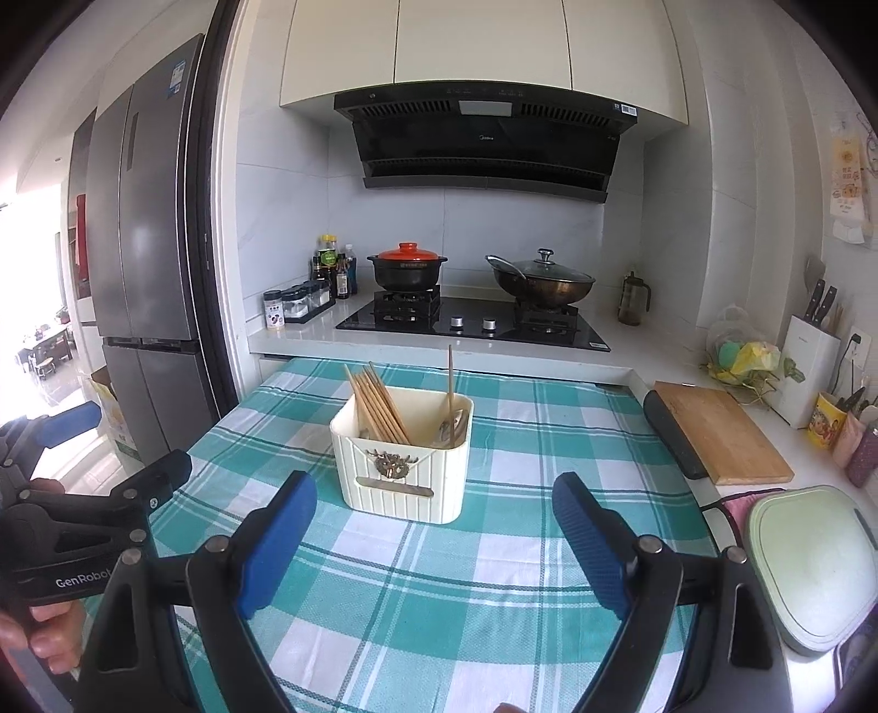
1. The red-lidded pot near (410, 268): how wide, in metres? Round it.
0.20 metres
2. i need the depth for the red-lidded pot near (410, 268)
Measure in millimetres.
948 millimetres
